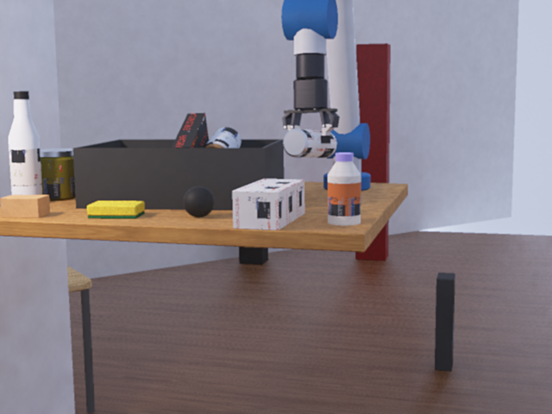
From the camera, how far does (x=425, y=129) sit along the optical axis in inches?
229.54

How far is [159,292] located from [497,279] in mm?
1905

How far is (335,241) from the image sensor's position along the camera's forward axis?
124.2 cm

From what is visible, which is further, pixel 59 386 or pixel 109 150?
pixel 59 386

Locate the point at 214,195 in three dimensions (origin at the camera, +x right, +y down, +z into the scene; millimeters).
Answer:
(-118, -22, 1483)

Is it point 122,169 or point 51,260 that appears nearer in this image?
point 122,169

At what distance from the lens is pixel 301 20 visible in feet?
4.755

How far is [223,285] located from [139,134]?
103.6cm

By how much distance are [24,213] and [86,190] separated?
0.465ft

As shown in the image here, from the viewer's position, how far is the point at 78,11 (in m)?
4.293

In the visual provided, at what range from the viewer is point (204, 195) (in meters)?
1.379

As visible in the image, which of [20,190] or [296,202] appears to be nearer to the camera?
[296,202]

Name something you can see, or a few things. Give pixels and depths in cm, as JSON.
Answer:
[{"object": "box", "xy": [25, 206], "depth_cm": 141.7}, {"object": "bottle", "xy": [344, 191], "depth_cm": 129.9}]

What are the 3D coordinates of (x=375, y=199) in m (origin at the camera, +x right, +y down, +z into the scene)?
(0.207, -0.015, 1.606)

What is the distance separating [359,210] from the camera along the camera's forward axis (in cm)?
131.7

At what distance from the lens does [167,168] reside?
1.489 meters

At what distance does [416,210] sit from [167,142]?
434.1 cm

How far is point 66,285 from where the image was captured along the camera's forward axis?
85.27 inches
